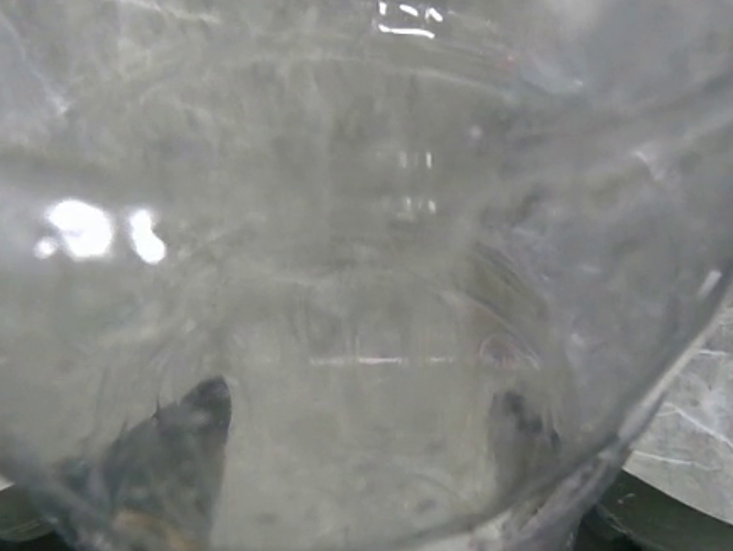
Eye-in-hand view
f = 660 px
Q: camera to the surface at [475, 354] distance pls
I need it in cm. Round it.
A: 27 cm
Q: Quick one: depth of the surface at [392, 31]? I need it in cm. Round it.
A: 29 cm
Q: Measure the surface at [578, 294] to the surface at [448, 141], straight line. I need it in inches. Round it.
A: 3 in
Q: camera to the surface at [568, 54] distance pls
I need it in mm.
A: 264 mm
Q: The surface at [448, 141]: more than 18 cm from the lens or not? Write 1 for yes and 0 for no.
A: 1
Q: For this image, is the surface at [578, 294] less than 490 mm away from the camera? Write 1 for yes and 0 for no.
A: 1
